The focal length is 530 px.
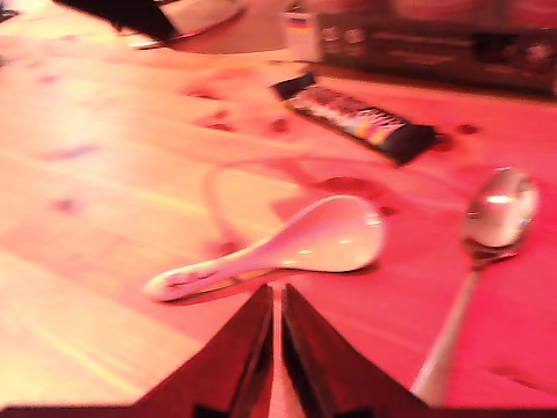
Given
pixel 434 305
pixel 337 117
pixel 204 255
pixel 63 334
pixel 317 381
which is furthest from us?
pixel 337 117

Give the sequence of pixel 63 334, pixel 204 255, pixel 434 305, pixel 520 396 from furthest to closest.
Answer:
pixel 204 255
pixel 63 334
pixel 434 305
pixel 520 396

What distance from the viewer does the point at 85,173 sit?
1.537 feet

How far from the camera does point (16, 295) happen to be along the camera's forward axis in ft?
1.176

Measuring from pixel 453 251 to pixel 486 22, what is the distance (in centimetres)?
22.1

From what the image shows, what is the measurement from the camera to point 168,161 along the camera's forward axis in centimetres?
45.9

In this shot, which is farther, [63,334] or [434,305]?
[63,334]

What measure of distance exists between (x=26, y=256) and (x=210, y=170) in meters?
0.153

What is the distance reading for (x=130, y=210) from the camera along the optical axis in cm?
41.3

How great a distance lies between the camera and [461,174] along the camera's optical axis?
14.73 inches

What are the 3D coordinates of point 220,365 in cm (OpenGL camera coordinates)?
(-1.0, -2.7, -9.1)

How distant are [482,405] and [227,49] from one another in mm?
510

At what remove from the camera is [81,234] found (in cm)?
39.9

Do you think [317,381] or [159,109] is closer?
[317,381]

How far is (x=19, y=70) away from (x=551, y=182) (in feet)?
2.228

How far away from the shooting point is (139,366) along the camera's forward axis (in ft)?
0.966

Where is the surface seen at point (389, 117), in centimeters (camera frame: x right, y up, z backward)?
(8.8, 7.2, -41.5)

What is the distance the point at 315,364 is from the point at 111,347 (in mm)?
246

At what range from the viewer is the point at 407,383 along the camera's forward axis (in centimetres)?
26.0

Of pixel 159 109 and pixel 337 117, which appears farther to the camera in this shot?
pixel 159 109

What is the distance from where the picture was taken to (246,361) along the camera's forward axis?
0.092m

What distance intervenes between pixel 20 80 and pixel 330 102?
1.505ft

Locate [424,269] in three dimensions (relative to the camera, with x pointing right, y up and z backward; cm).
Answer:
(8.6, -3.5, -31.3)
